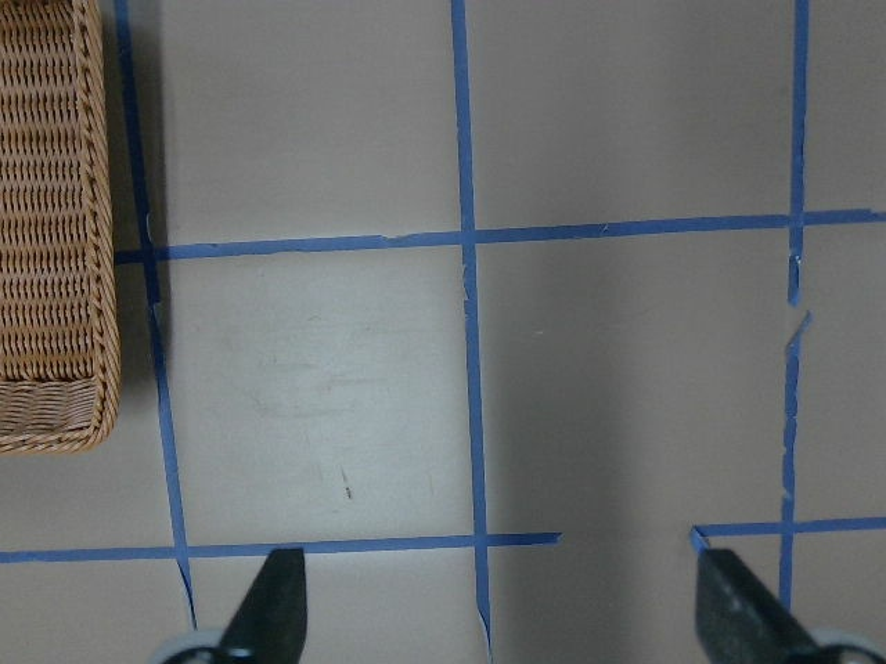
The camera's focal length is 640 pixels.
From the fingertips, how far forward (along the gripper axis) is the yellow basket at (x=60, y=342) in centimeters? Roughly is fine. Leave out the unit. 32
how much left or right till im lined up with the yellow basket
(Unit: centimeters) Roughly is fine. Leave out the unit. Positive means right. -30
